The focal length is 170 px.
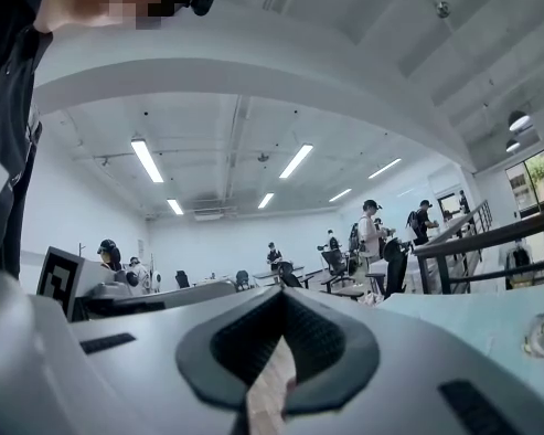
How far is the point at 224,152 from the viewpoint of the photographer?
11.252 feet

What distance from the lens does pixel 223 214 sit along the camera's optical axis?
5.708m

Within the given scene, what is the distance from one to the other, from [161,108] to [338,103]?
2446 millimetres

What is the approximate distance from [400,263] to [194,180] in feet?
15.107

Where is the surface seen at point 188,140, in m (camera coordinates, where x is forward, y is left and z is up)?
(2.780, 1.574, 1.395)

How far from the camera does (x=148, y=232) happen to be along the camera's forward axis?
205.97 inches

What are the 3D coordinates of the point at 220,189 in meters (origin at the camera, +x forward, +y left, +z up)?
(5.077, 1.618, 0.862)

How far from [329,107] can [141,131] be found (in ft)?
9.565

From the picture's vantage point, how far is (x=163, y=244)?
208.85 inches

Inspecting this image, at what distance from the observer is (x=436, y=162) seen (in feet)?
11.595

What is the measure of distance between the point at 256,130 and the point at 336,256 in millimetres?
3607

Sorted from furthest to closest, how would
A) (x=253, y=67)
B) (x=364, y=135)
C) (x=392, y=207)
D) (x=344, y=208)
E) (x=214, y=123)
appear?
(x=344, y=208) → (x=392, y=207) → (x=364, y=135) → (x=214, y=123) → (x=253, y=67)

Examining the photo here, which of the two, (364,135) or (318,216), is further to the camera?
(318,216)

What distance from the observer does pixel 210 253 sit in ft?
18.434

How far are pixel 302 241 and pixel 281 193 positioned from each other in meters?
1.978

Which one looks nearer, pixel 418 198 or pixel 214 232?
pixel 418 198

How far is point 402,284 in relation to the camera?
1288 millimetres

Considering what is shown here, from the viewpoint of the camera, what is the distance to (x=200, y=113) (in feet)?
7.441

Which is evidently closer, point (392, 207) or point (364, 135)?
point (364, 135)

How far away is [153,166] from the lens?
232.9 centimetres

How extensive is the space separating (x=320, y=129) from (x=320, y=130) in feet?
0.142

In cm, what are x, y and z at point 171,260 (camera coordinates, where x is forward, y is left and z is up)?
(527.6, 343.4, -146.4)

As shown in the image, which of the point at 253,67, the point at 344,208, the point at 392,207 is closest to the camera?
the point at 253,67
